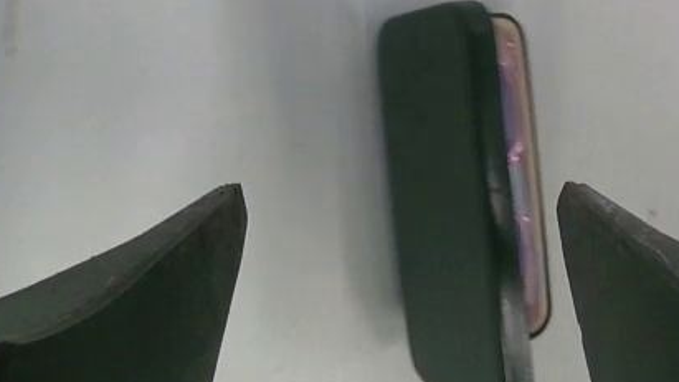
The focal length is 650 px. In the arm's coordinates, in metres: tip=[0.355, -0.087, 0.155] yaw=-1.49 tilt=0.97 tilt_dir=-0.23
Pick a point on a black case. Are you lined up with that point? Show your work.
Black case: at (440, 81)
Going straight down, the gripper lands at: (266, 155)
Error right in the picture ≈ 0.052 m
Error up in the picture ≈ 0.030 m
Picture right, in the arm's axes = (cos(yaw), sin(yaw)) = (cos(-1.49), sin(-1.49)) = (0.081, -0.997)
Picture up, in the arm's axes = (-sin(yaw), cos(yaw)) = (0.997, 0.081)
Move = error right × picture right + error up × picture up = 0.052 × (0.081, -0.997) + 0.030 × (0.997, 0.081) = (0.034, -0.049) m
New position = tip + move = (0.355, -0.087) + (0.034, -0.049) = (0.389, -0.136) m
Distance to move = √(0.034² + (-0.049)²) = 0.060 m
Lined up (within 0.02 m)? 0.060 ≥ 0.02, so no
